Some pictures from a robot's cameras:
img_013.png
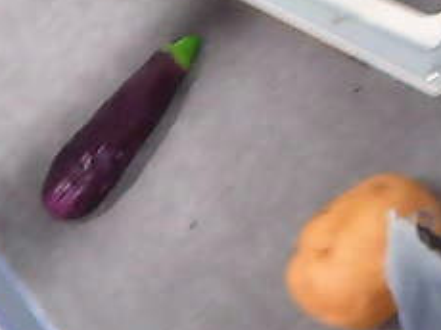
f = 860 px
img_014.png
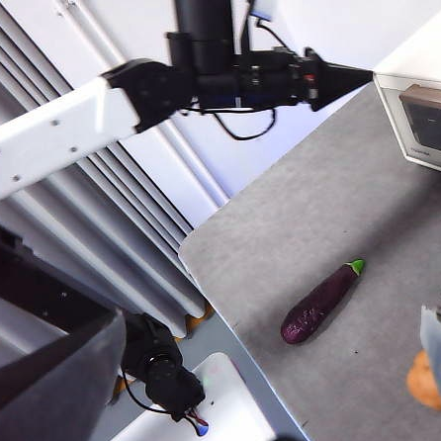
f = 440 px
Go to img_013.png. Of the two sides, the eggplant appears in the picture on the left.
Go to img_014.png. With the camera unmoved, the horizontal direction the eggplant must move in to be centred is left.
